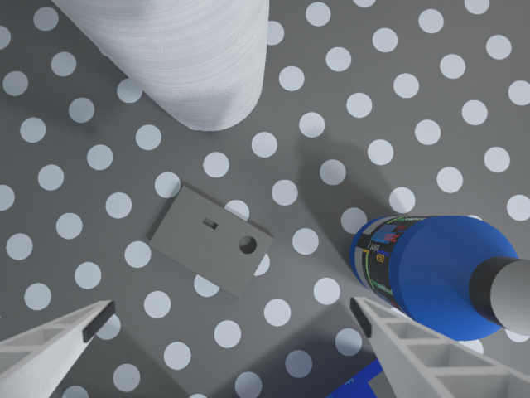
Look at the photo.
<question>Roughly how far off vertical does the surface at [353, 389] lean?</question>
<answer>~0 deg</answer>
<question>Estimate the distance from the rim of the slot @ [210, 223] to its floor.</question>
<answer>~0.5 cm</answer>
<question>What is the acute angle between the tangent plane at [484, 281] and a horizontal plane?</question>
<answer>~90 deg</answer>
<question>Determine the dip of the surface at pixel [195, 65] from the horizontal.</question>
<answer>~89 deg</answer>
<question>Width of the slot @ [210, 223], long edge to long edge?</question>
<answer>~0.5 cm</answer>
